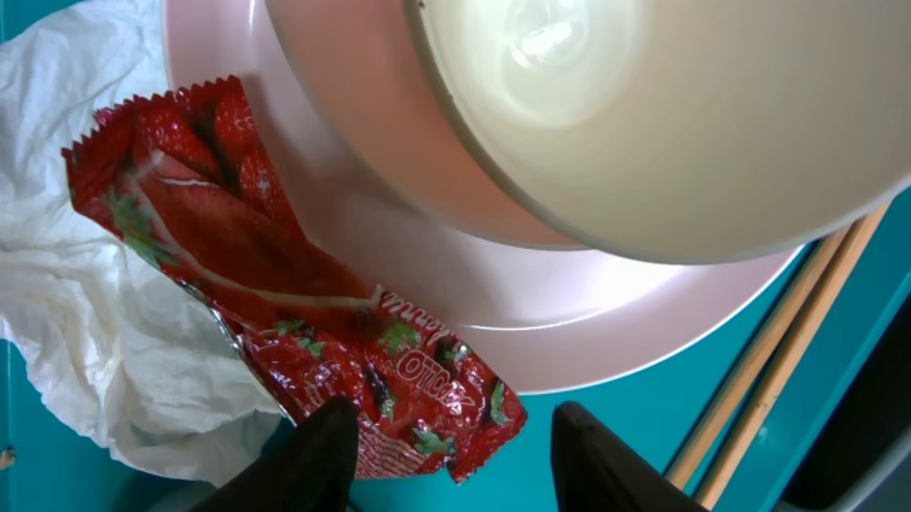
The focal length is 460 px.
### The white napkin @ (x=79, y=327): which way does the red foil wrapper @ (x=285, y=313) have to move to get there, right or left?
left

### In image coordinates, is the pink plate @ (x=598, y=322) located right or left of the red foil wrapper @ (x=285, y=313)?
right

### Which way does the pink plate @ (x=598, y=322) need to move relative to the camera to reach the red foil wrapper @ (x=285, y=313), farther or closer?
closer

